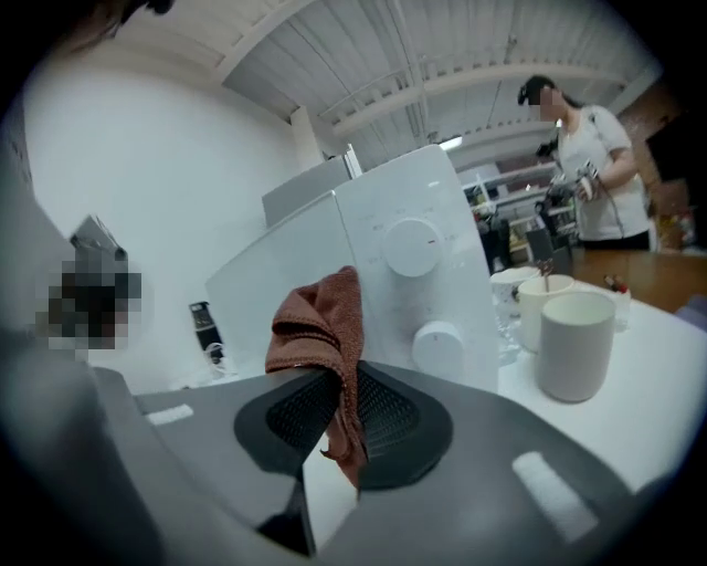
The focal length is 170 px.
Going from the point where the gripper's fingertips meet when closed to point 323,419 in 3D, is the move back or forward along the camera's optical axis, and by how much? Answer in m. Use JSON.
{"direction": "back", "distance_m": 0.022}

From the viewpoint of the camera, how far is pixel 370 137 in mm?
2098

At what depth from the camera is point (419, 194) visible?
4.28 inches

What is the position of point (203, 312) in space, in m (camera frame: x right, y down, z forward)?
(-0.564, 0.125, 0.503)

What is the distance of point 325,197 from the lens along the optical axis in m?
0.14

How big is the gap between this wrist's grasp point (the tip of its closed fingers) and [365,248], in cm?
8.4

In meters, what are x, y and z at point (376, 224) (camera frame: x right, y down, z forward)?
(0.018, -0.042, 0.125)

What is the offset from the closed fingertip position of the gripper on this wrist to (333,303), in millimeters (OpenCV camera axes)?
(-6, -37, 5)

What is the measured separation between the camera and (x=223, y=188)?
72.9 cm

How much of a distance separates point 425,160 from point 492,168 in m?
4.51

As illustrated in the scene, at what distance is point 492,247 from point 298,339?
6.550 feet

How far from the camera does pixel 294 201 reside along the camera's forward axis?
0.76 metres

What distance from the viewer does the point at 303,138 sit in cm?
134.6

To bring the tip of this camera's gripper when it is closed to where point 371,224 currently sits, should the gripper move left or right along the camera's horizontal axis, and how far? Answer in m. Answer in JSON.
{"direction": "right", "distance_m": 0.022}

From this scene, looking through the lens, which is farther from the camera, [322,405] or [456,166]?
[456,166]

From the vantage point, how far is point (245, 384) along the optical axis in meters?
0.07

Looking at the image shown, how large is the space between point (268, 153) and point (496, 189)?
12.809ft

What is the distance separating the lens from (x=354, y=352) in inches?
4.00

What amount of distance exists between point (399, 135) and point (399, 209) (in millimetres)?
3104

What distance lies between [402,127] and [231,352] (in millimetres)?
3132

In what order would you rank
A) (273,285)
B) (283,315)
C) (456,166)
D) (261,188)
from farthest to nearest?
(456,166), (261,188), (273,285), (283,315)

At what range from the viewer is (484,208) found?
1.27m

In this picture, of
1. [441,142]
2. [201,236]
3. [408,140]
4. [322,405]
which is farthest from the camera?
[408,140]

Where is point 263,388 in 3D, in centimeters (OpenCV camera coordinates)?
(-4.2, 5.2, 6.5)

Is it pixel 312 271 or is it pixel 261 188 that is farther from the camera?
pixel 261 188

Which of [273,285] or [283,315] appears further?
[273,285]

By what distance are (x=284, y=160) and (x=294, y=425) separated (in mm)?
1698
